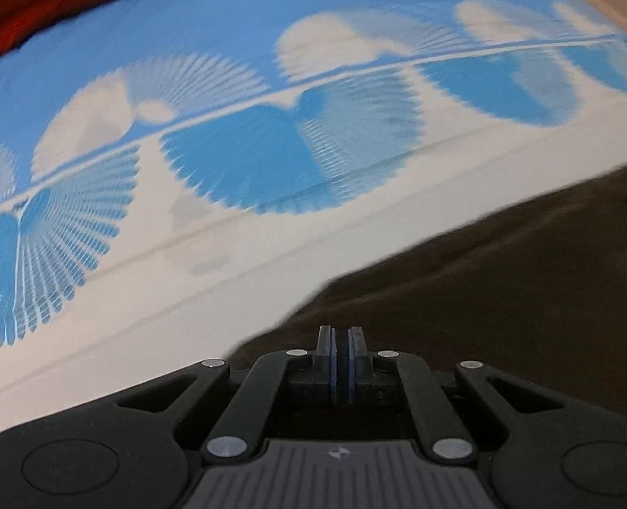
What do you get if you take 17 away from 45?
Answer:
Taking 17 away from 45 leaves 28.
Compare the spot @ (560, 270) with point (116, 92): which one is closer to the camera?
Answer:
spot @ (560, 270)
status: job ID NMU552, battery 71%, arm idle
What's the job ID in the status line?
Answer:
NMU552
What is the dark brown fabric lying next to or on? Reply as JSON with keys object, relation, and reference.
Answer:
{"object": "dark brown fabric", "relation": "on", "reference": "blue and white patterned cloth"}
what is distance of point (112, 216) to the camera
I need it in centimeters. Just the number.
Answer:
31.9
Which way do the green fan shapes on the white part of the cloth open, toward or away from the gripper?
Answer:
They're blue, not green, and open toward the gripper.
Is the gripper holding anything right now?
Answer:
No, the gripper's fingers look closed with nothing visible between them.
